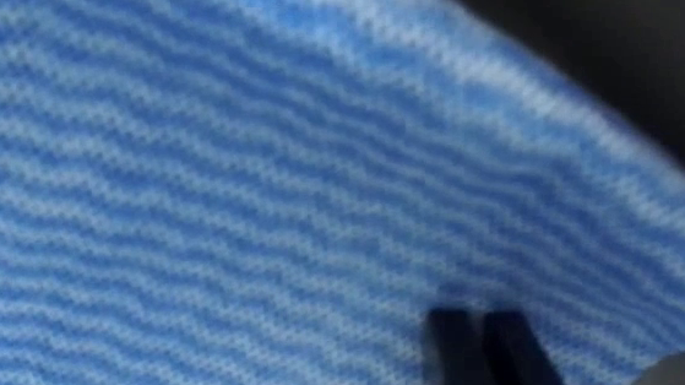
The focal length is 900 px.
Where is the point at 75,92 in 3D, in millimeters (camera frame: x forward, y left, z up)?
(148, 44, 16)

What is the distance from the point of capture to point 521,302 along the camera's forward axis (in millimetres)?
165

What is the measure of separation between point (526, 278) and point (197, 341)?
0.064m

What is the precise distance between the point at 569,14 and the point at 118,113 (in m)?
0.075

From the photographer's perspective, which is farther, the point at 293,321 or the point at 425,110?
the point at 293,321

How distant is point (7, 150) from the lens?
152 millimetres

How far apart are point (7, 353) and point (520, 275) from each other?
0.100 m

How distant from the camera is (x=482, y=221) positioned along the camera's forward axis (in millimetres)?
159

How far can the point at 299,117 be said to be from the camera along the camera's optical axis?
0.493 ft

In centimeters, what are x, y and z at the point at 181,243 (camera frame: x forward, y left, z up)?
(16.4, 3.0, -0.9)

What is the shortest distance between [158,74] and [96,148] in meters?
0.018

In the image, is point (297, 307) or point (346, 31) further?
point (297, 307)

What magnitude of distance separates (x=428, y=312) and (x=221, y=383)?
4.4 centimetres

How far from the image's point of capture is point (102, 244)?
0.163 meters

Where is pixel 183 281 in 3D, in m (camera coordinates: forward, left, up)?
(0.168, 0.030, -0.017)

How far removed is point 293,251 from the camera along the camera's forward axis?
165 millimetres

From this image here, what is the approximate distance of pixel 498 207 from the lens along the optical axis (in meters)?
0.157

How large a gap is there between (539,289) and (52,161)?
0.089 metres

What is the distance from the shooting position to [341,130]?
151 millimetres

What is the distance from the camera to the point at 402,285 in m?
0.167

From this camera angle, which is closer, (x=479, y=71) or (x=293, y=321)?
(x=479, y=71)
